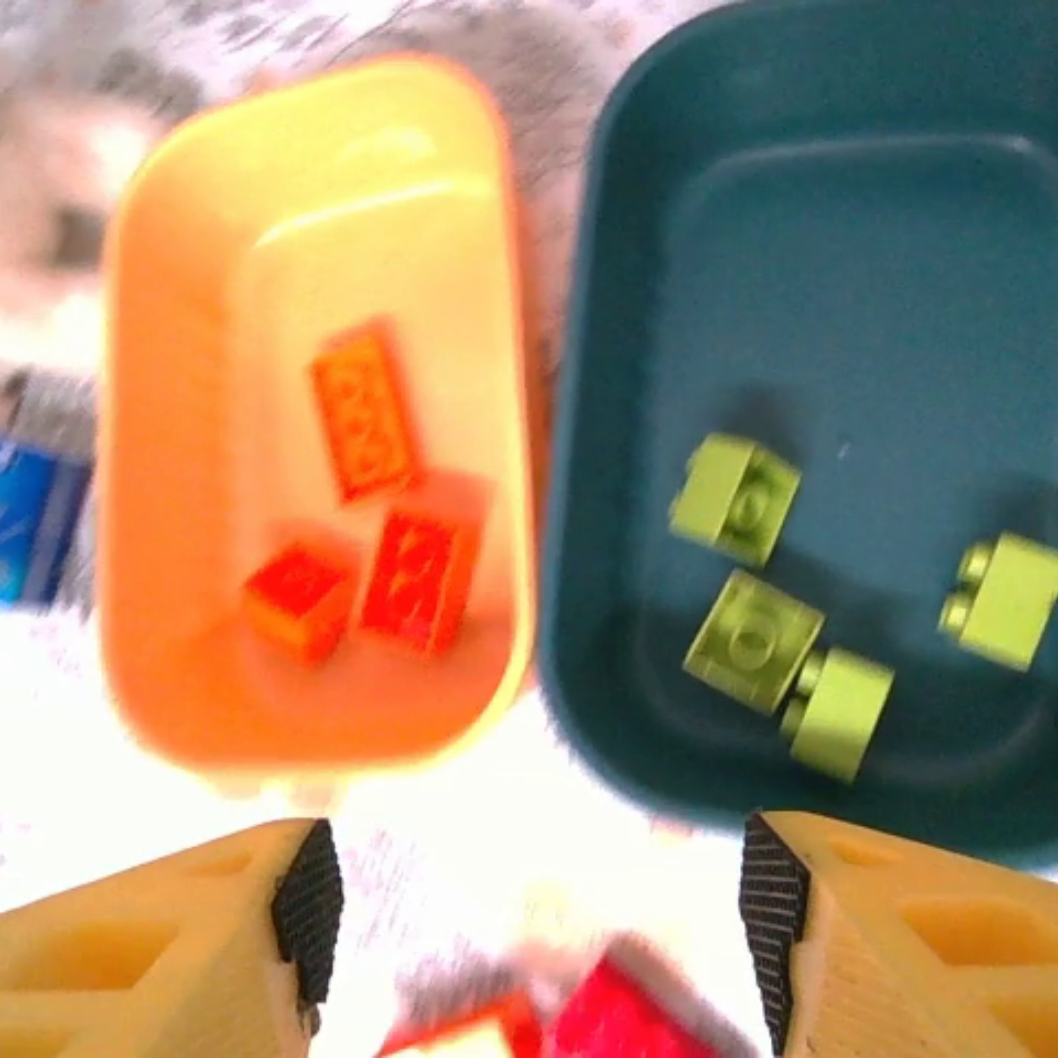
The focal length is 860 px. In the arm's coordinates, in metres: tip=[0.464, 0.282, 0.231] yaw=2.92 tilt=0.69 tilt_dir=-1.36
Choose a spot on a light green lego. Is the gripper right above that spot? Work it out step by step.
Light green lego: at (997, 611)
Going straight down, the gripper lands at: (737, 737)
Gap right in the image ≈ 0.077 m
Gap up in the image ≈ 0.036 m
Image right, in the arm's axes = (cos(yaw), sin(yaw)) = (cos(2.92), sin(2.92)) = (-0.976, 0.220)
Image up, in the arm's axes = (-sin(yaw), cos(yaw)) = (-0.220, -0.976)
Move = gap right × image right + gap up × image up = 0.077 × (-0.976, 0.220) + 0.036 × (-0.220, -0.976) = (-0.083, -0.018) m
Goal = tip + move = (0.464, 0.282) + (-0.083, -0.018) = (0.381, 0.264) m
Length of the move = √((-0.083)² + (-0.018)²) = 0.085 m
Lined up (within 0.02 m)? 0.085 ≥ 0.02, so no
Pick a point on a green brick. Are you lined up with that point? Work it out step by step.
Green brick: at (757, 633)
Going straight down, the gripper lands at: (737, 737)
Gap right in the image ≈ 0.009 m
Gap up in the image ≈ 0.033 m
Image right, in the arm's axes = (cos(yaw), sin(yaw)) = (cos(2.92), sin(2.92)) = (-0.976, 0.220)
Image up, in the arm's axes = (-sin(yaw), cos(yaw)) = (-0.220, -0.976)
Move = gap right × image right + gap up × image up = 0.009 × (-0.976, 0.220) + 0.033 × (-0.220, -0.976) = (-0.016, -0.030) m
Goal = tip + move = (0.464, 0.282) + (-0.016, -0.030) = (0.448, 0.252) m
Length of the move = √((-0.016)² + (-0.030)²) = 0.034 m
Lined up (within 0.02 m)? 0.034 ≥ 0.02, so no
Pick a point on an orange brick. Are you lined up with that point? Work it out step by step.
Orange brick: at (355, 384)
Going straight down, the gripper lands at: (737, 737)
Gap right in the image ≈ -0.140 m
Gap up in the image ≈ 0.136 m
Image right, in the arm's axes = (cos(yaw), sin(yaw)) = (cos(2.92), sin(2.92)) = (-0.976, 0.220)
Image up, in the arm's axes = (-sin(yaw), cos(yaw)) = (-0.220, -0.976)
Move = gap right × image right + gap up × image up = -0.140 × (-0.976, 0.220) + 0.136 × (-0.220, -0.976) = (0.107, -0.164) m
Goal = tip + move = (0.464, 0.282) + (0.107, -0.164) = (0.571, 0.118) m
Length of the move = √(0.107² + (-0.164)²) = 0.196 m
Lined up (within 0.02 m)? 0.196 ≥ 0.02, so no
